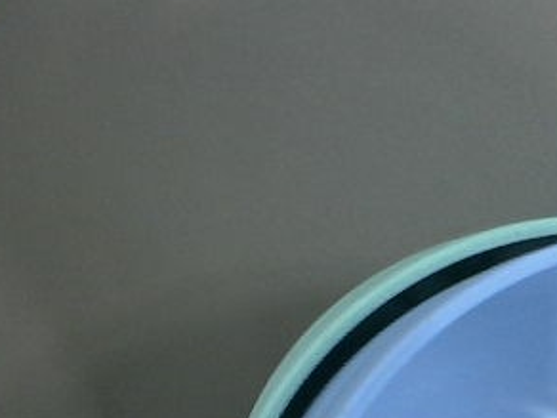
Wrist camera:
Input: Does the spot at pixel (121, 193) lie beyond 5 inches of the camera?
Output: yes
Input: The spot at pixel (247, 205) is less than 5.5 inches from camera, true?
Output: no
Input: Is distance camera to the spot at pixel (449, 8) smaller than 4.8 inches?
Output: no
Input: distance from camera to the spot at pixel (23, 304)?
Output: approx. 9.1 inches
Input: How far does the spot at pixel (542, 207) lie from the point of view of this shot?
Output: approx. 10.0 inches
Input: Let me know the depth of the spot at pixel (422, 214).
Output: approx. 9.8 inches
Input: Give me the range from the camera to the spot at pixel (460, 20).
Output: approx. 9.7 inches
